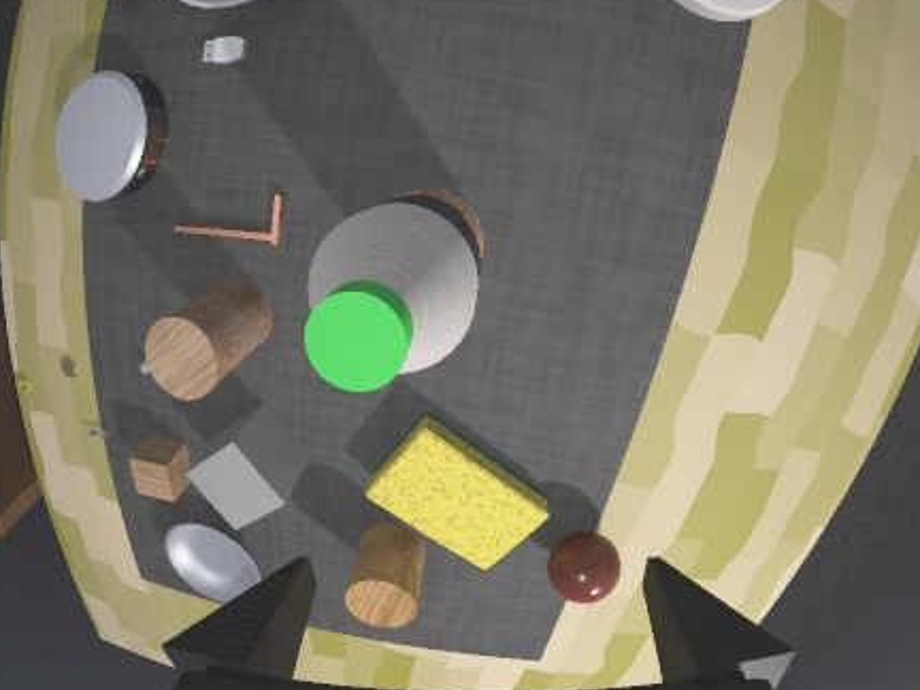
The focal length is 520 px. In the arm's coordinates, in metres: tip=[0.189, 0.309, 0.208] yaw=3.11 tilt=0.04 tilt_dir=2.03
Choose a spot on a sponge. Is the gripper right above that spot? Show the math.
Sponge: at (456, 493)
Spot straight below the gripper: (484, 347)
Error right in the picture ≈ -0.021 m
Error up in the picture ≈ -0.094 m
Picture right, in the arm's axes = (cos(yaw), sin(yaw)) = (cos(3.11), sin(3.11)) = (-1.000, 0.032)
Picture up, in the arm's axes = (-sin(yaw), cos(yaw)) = (-0.032, -1.000)
Move = error right · picture right + error up · picture up = -0.021 · (-1.000, 0.032) + (-0.094) · (-0.032, -1.000) = (0.024, 0.093) m
Target = tip + move = (0.189, 0.309) + (0.024, 0.093) = (0.213, 0.402) m
Length of the move = √(0.024² + 0.093²) = 0.096 m
Lined up (within 0.02 m)? 0.096 ≥ 0.02, so no
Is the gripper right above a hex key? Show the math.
Hex key: at (241, 233)
Spot straight below the gripper: (484, 347)
Error right in the picture ≈ -0.150 m
Error up in the picture ≈ 0.084 m
Picture right, in the arm's axes = (cos(yaw), sin(yaw)) = (cos(3.11), sin(3.11)) = (-1.000, 0.032)
Picture up, in the arm's axes = (-sin(yaw), cos(yaw)) = (-0.032, -1.000)
Move = error right · picture right + error up · picture up = -0.150 · (-1.000, 0.032) + 0.084 · (-0.032, -1.000) = (0.147, -0.089) m
Target = tip + move = (0.189, 0.309) + (0.147, -0.089) = (0.336, 0.220) m
Length of the move = √(0.147² + (-0.089)²) = 0.172 m
Lined up (within 0.02 m)? 0.172 ≥ 0.02, so no
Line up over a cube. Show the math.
Cube: at (250, 467)
Spot straight below the gripper: (484, 347)
Error right in the picture ≈ -0.151 m
Error up in the picture ≈ -0.055 m
Picture right, in the arm's axes = (cos(yaw), sin(yaw)) = (cos(3.11), sin(3.11)) = (-1.000, 0.032)
Picture up, in the arm's axes = (-sin(yaw), cos(yaw)) = (-0.032, -1.000)
Move = error right · picture right + error up · picture up = -0.151 · (-1.000, 0.032) + (-0.055) · (-0.032, -1.000) = (0.153, 0.050) m
Target = tip + move = (0.189, 0.309) + (0.153, 0.050) = (0.342, 0.359) m
Length of the move = √(0.153² + 0.050²) = 0.161 m
Lined up to begin with (within 0.02 m)? 0.161 ≥ 0.02, so no
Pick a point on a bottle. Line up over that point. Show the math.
Bottle: at (407, 263)
Spot straight below the gripper: (484, 347)
Error right in the picture ≈ -0.021 m
Error up in the picture ≈ 0.084 m
Picture right, in the arm's axes = (cos(yaw), sin(yaw)) = (cos(3.11), sin(3.11)) = (-1.000, 0.032)
Picture up, in the arm's axes = (-sin(yaw), cos(yaw)) = (-0.032, -1.000)
Move = error right · picture right + error up · picture up = -0.021 · (-1.000, 0.032) + 0.084 · (-0.032, -1.000) = (0.018, -0.085) m
Target = tip + move = (0.189, 0.309) + (0.018, -0.085) = (0.207, 0.224) m
Length of the move = √(0.018² + (-0.085)²) = 0.087 m
Lined up to begin with (within 0.02 m)? 0.087 ≥ 0.02, so no
